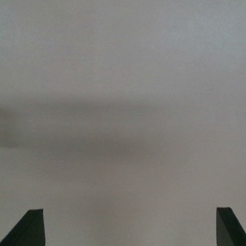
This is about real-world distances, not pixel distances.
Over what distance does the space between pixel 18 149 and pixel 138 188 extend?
0.287 meters

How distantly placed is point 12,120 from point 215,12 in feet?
1.628

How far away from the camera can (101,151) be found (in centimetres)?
66.2

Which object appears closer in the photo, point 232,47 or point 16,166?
point 232,47

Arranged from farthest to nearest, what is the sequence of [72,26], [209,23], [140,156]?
1. [140,156]
2. [72,26]
3. [209,23]

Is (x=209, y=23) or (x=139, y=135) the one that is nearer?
(x=209, y=23)

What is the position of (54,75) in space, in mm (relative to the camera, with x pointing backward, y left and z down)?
(-640, 146, -102)

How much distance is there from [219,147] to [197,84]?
0.147 meters

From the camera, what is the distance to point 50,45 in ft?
2.058

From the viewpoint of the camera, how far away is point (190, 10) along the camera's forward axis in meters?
0.568

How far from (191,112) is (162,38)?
0.165 metres

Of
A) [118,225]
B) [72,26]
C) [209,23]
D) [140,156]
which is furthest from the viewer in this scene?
[118,225]

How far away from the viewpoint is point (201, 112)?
609 mm

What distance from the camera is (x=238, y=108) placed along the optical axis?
59.5 cm

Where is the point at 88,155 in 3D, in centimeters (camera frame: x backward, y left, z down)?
(-66.8, 7.7, 7.3)

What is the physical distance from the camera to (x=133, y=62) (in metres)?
0.608

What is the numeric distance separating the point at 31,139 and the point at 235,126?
0.452 m

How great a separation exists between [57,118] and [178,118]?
10.43 inches

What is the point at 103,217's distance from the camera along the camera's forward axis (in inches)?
27.39

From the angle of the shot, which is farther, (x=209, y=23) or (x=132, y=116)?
(x=132, y=116)

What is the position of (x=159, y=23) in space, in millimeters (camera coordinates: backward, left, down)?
(-583, -75, -205)

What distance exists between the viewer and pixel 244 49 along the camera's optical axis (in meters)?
0.568

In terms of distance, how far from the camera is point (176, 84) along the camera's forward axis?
1.983 ft
